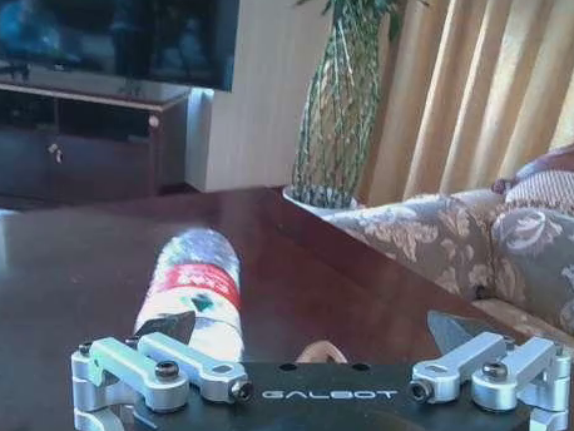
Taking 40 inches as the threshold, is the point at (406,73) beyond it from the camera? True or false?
True

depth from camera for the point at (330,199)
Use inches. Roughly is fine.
About 83 inches

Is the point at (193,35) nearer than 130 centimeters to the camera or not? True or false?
False

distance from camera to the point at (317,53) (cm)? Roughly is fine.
About 279 centimeters

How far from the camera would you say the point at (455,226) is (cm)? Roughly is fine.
About 136 centimeters

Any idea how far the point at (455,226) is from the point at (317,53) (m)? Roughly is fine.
About 1.75 meters

